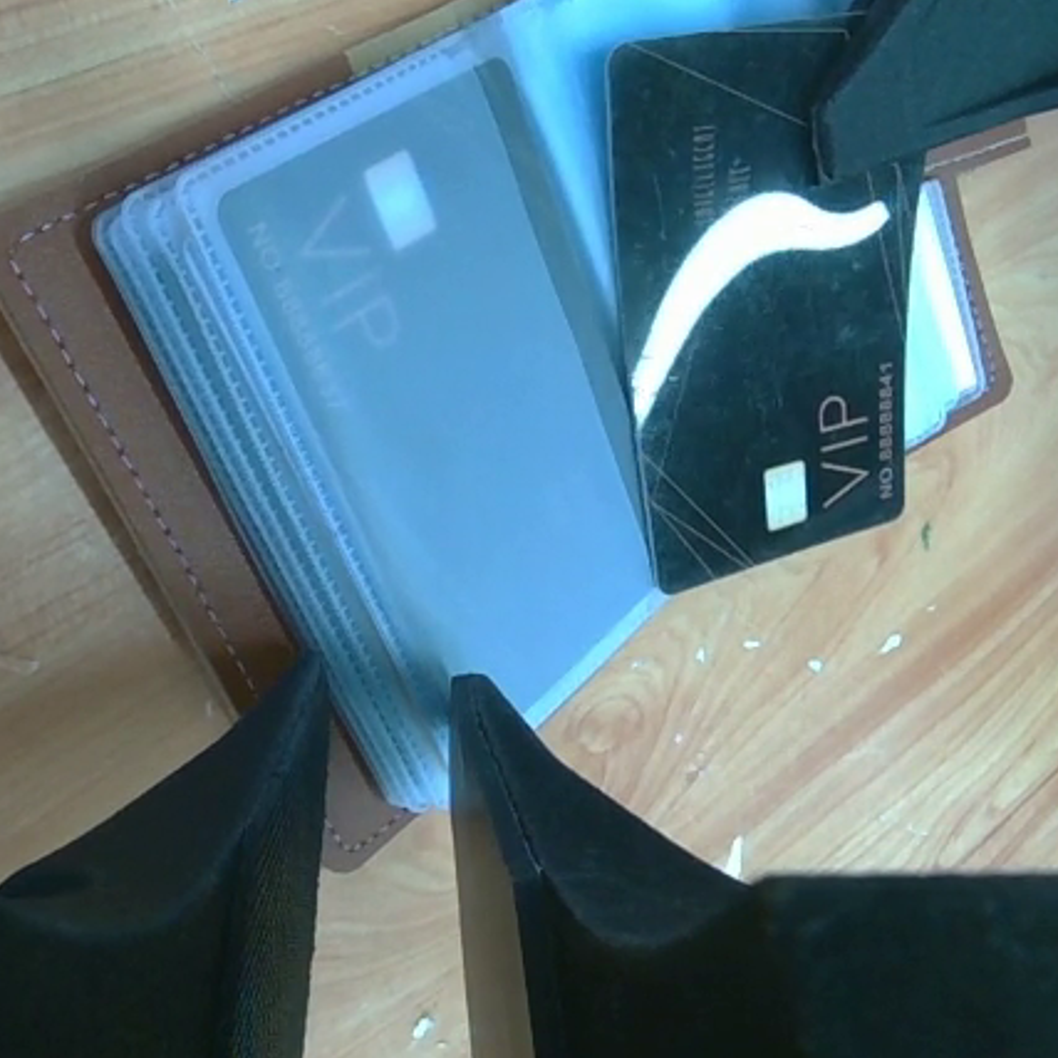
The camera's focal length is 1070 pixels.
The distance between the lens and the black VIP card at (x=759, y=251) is 166 millimeters.
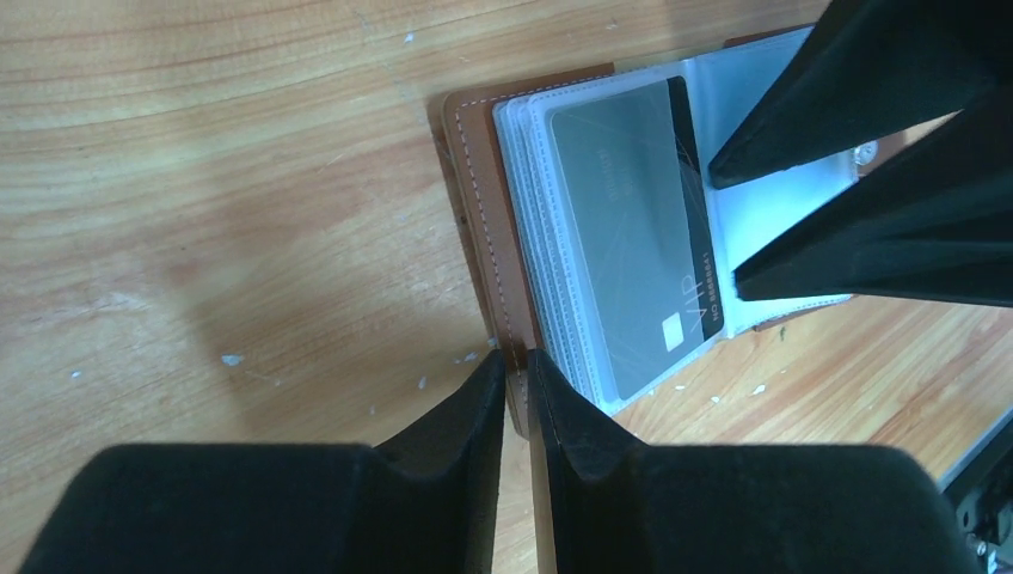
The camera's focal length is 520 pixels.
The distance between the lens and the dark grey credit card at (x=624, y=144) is 145 millimeters.
